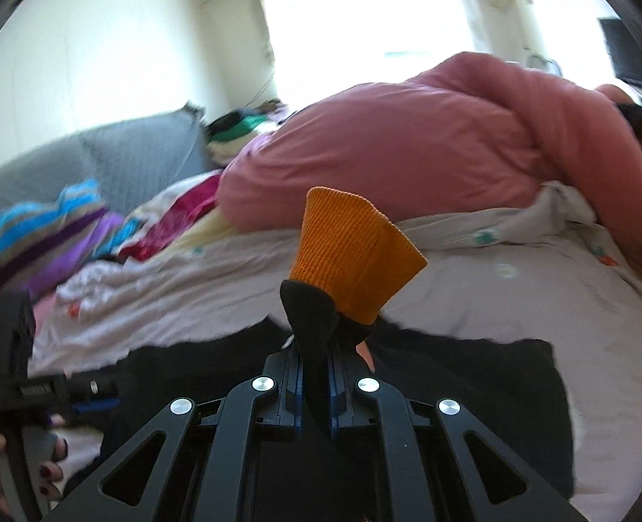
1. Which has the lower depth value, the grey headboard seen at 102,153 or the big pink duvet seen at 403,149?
The big pink duvet.
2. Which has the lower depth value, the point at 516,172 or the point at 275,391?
The point at 275,391.
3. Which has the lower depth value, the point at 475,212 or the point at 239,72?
The point at 475,212.
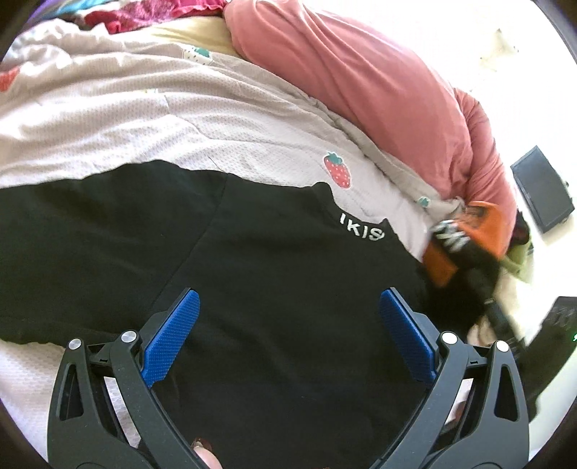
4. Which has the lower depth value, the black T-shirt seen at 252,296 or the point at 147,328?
The point at 147,328.
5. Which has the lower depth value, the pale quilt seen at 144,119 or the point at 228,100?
The pale quilt seen at 144,119.
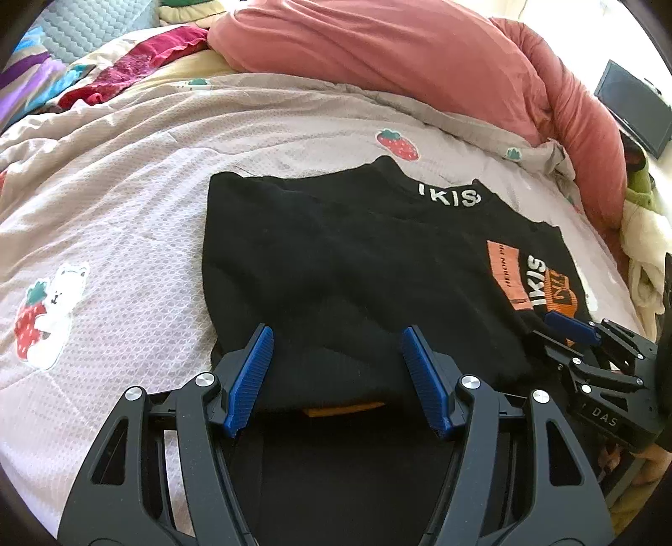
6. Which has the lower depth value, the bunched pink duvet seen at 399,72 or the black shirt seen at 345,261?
The black shirt.
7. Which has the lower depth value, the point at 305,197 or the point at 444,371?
The point at 444,371.
